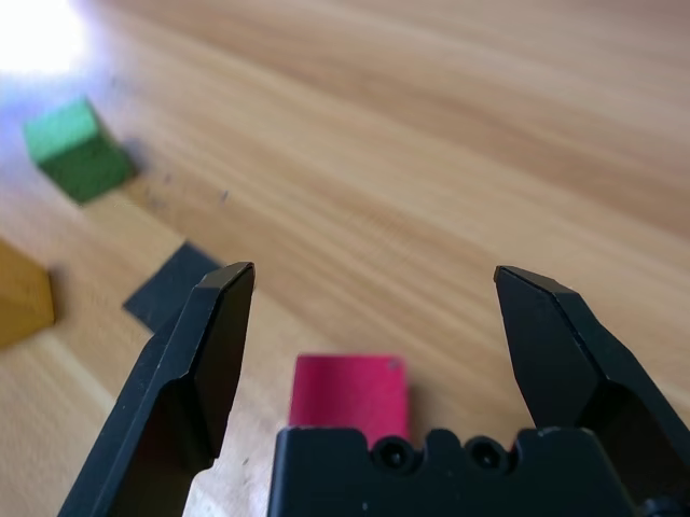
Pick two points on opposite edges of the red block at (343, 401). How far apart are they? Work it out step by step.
True span ≈ 4.0 cm
Edge pixels: (291, 401), (409, 401)
Apparent span = 409 − 291 = 118 px
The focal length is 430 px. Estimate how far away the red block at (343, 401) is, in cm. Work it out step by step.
Depth = focal length × true span ÷ apparent span = 430 × 4.0 ÷ 118 = 14.6 cm
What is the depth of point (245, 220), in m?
0.24
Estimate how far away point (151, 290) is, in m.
0.22
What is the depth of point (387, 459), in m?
0.06
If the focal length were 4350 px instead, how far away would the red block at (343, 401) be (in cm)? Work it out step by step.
Depth = focal length × true span ÷ apparent span = 4350 × 4.0 ÷ 118 = 147.5 cm
